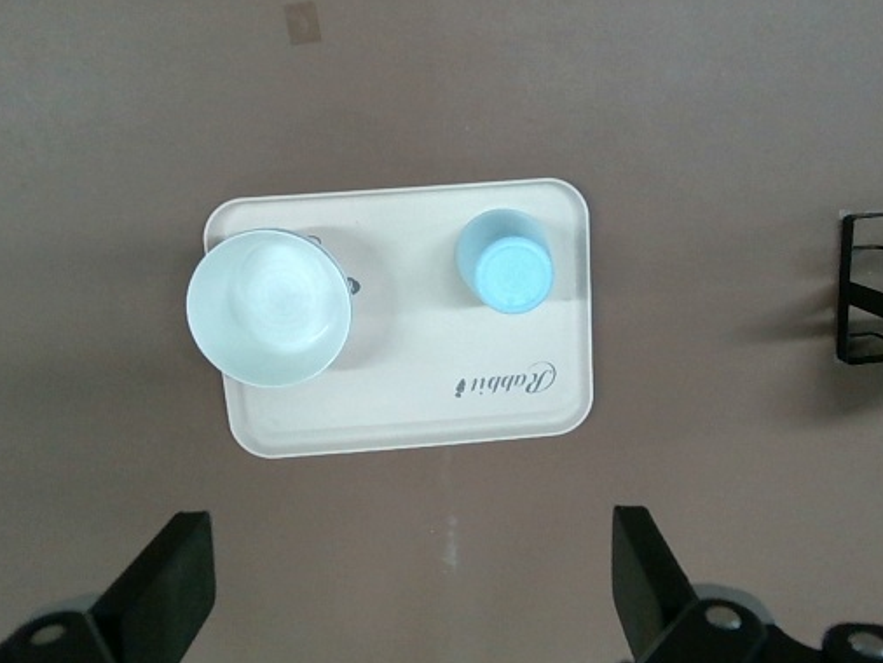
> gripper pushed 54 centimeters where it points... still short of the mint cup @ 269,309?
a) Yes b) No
b) No
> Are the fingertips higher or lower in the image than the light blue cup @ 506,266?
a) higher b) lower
b) lower
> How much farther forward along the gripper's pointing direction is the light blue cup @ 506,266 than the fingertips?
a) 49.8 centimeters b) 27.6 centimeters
b) 27.6 centimeters
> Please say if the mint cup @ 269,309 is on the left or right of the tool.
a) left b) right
a) left
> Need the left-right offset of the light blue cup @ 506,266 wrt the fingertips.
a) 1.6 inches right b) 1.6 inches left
a) 1.6 inches right
